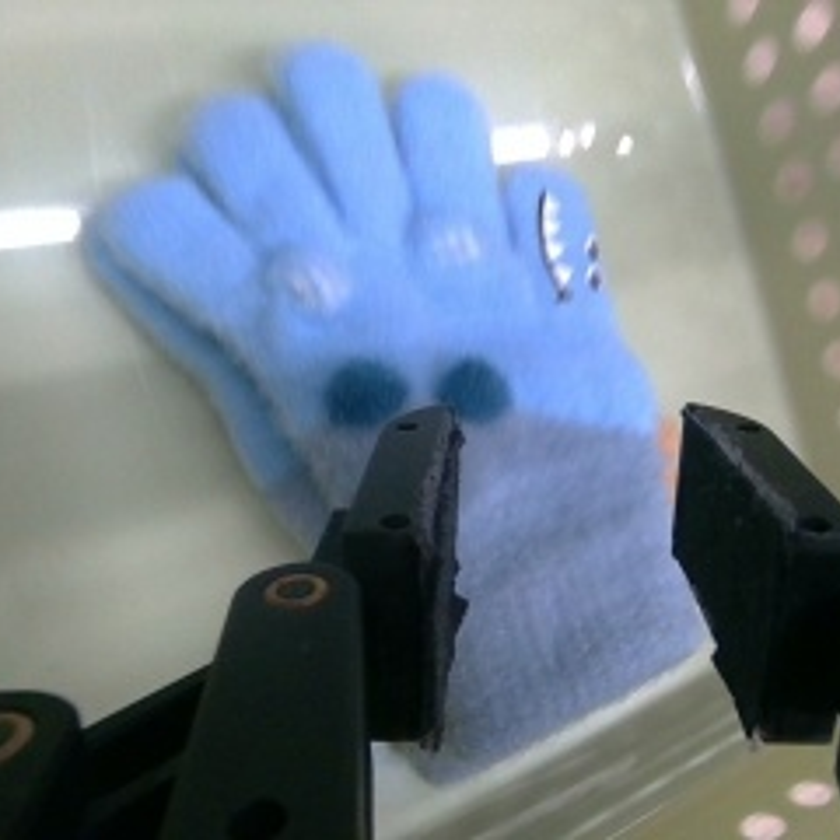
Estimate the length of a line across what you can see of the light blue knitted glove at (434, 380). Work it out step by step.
Real size: about 12.6 cm
Opposite edges: (249, 95), (635, 688)
Size in the image = sqrt((635 - 249)^2 + (688 - 95)^2) = 708 px
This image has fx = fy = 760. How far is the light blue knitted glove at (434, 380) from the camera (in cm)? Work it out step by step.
Distance = focal length * real size / size in the image = 760 * 12.6 / 708 = 13.5 cm
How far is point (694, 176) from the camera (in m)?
0.20
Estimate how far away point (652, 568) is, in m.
0.13
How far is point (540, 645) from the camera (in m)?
0.12
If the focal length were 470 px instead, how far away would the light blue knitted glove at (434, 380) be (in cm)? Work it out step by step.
Distance = focal length * real size / size in the image = 470 * 12.6 / 708 = 8.4 cm
